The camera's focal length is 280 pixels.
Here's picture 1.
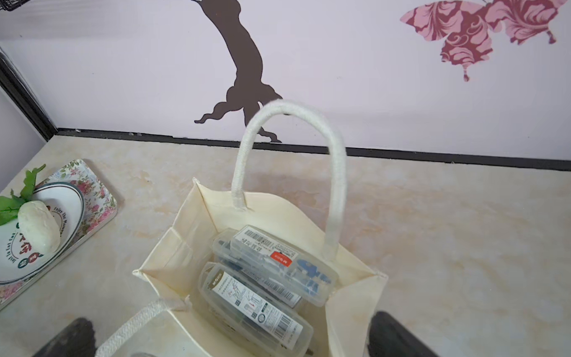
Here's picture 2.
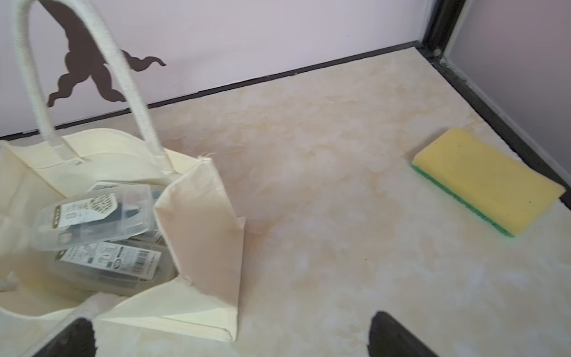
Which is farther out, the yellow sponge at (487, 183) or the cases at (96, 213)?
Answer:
the yellow sponge
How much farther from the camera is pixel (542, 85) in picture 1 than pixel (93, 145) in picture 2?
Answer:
0.228 m
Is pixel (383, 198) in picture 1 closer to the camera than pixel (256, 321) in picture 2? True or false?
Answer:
false
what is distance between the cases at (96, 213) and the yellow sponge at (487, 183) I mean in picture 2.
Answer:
0.412 m
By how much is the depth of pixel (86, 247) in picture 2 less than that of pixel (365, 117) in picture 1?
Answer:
0.295 m
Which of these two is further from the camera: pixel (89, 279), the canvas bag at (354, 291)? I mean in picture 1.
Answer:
pixel (89, 279)
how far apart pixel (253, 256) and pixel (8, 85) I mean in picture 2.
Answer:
0.523 m
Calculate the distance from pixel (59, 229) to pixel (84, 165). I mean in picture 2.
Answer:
0.064 m
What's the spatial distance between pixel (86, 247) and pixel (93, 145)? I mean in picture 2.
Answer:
0.096 m
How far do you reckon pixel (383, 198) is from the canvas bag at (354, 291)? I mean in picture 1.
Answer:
0.256 m
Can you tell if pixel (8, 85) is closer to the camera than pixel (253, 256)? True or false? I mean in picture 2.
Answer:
false
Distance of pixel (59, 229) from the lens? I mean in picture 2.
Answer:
0.244 m
